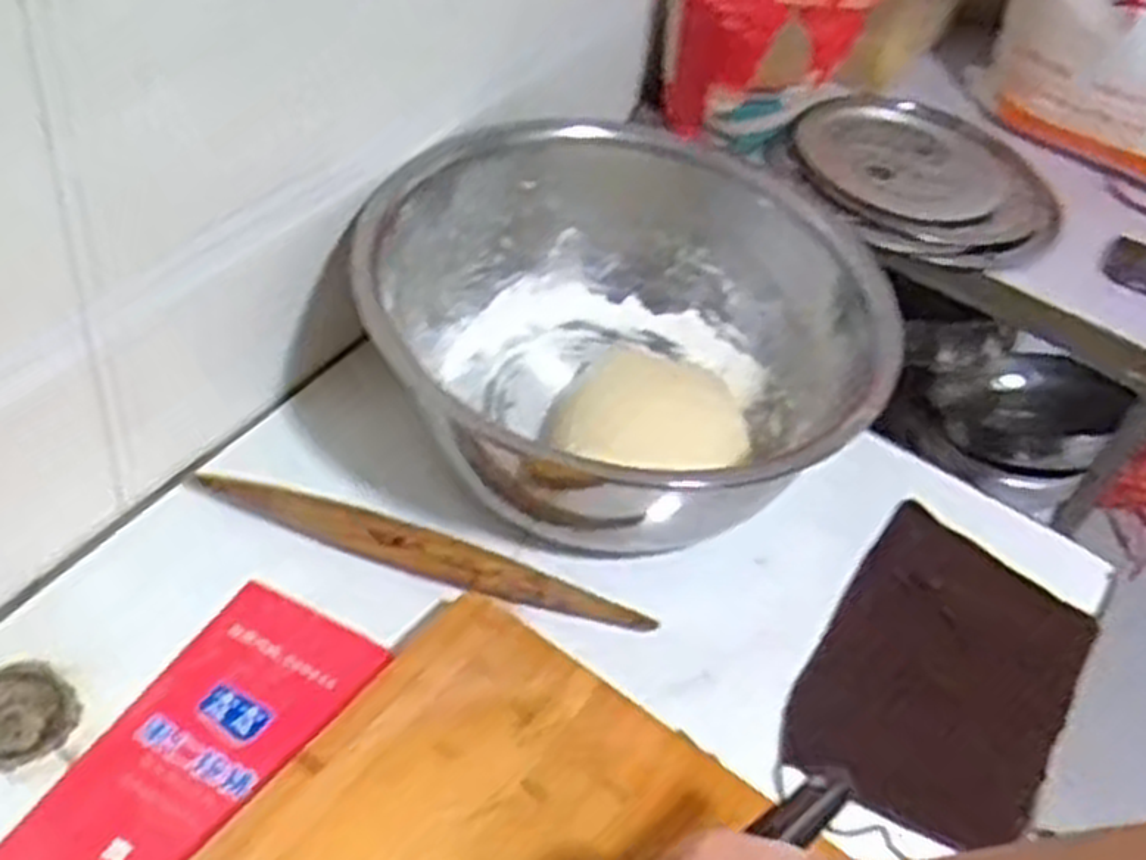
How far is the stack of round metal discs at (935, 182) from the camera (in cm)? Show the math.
Edge pixels: (802, 111), (1040, 253)
True span ~ 28.0 cm
Apparent span = sqrt((1040 - 802)**2 + (253 - 111)**2) = 277 px
Focal length ~ 1170 px
Distance = focal length * true span / apparent span = 1170 * 28.0 / 277 = 118.3 cm
